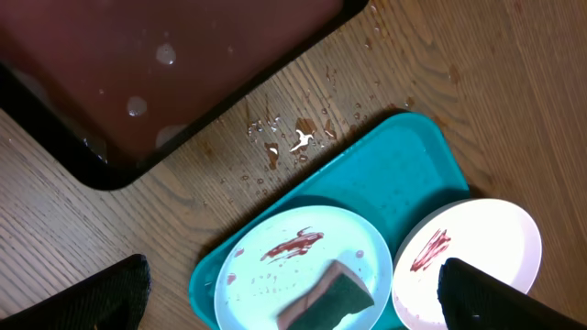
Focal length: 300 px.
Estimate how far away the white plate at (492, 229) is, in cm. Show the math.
Physical size ~ 17.6 cm
Edges: (392, 290), (536, 227)
Size in the image = sqrt((536 - 392)**2 + (290 - 227)**2) = 157 px
Depth = focal length * physical size / size in the image = 300 * 17.6 / 157 = 33.6 cm
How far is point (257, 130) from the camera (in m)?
0.276
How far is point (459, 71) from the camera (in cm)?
31.3
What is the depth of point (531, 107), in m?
0.346
